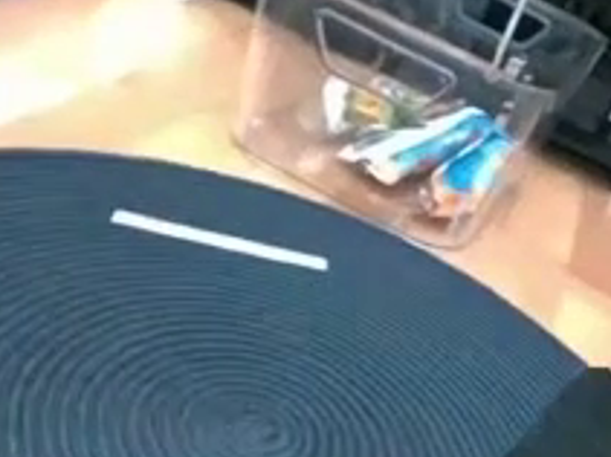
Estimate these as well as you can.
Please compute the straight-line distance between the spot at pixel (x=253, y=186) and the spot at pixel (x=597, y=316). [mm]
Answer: 203
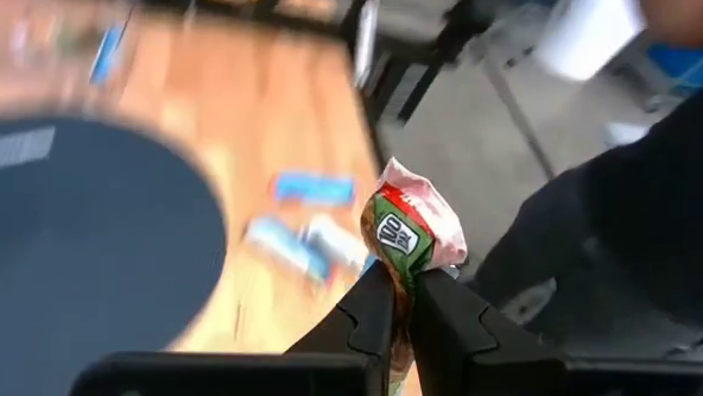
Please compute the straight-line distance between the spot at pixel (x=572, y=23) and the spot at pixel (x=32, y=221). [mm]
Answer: 3601
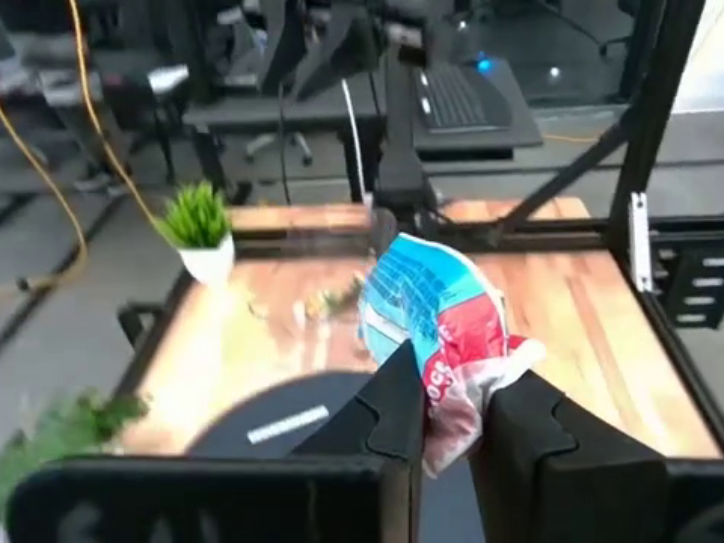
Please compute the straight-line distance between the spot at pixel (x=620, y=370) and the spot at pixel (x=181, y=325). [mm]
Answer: 639
